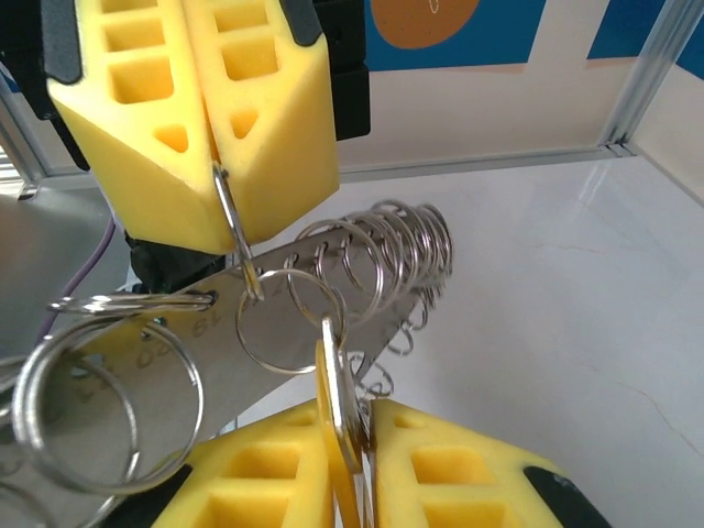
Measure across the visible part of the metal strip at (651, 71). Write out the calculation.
True span: about 5.1 cm
Endpoints: (636, 63), (663, 77)
Apparent span = sqrt((663 - 636)^2 + (77 - 63)^2) = 30 px
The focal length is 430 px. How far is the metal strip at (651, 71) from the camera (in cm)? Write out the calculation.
Depth = focal length * true span / apparent span = 430 * 5.1 / 30 = 73.1 cm
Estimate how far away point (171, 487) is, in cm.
5.9
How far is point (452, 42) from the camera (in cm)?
65.2
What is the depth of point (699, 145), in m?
0.695
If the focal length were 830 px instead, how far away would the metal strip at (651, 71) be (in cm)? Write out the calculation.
Depth = focal length * true span / apparent span = 830 * 5.1 / 30 = 141.1 cm
